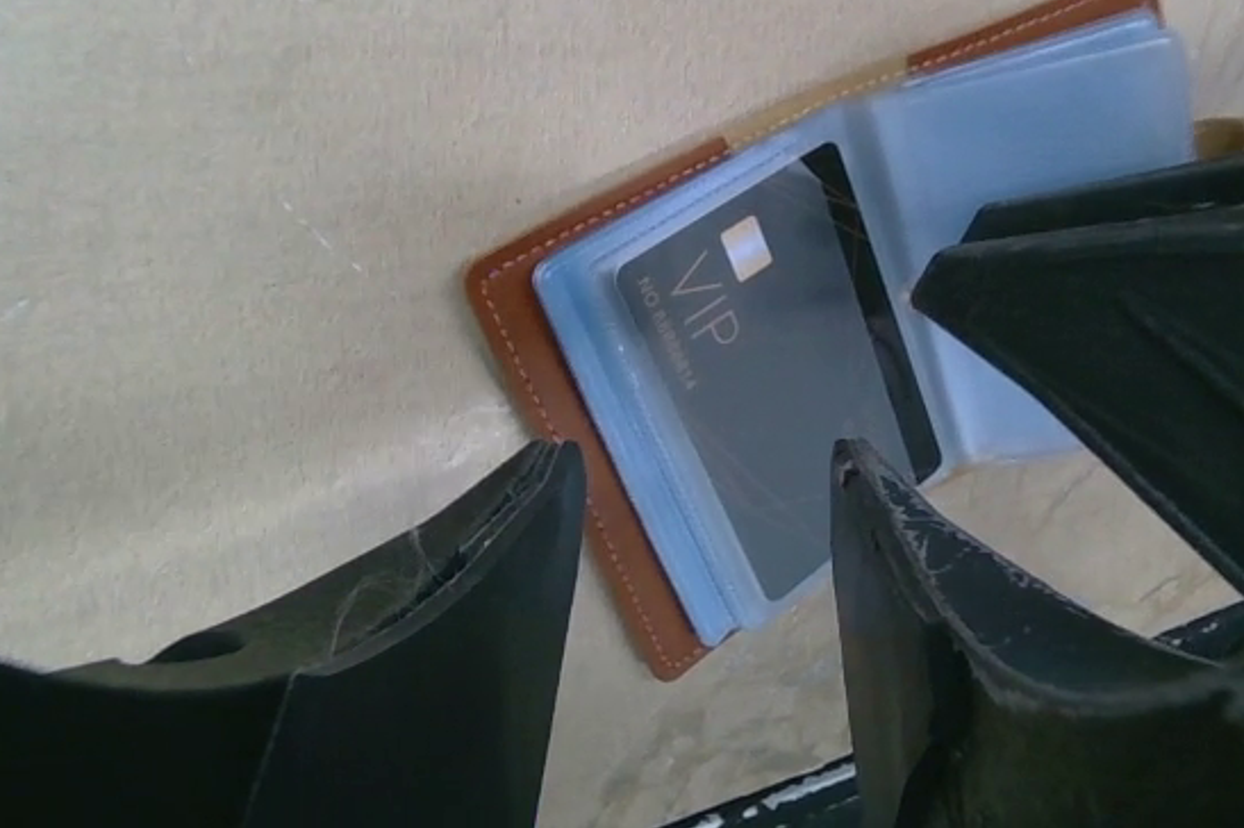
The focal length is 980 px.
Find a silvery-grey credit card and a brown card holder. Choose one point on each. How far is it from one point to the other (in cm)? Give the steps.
Silvery-grey credit card: pixel (756, 292), depth ~ 19.2 cm
Brown card holder: pixel (501, 292), depth ~ 17.7 cm
Offset across the image ~ 4.6 cm
Depth offset = 19.2 - 17.7 = 1.5 cm
Distance = sqrt(offset across the image**2 + depth offset**2) = sqrt(4.6**2 + 1.5**2) = 4.8 cm
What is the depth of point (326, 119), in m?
0.159
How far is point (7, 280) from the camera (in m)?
0.143
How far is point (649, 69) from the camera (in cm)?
18.3
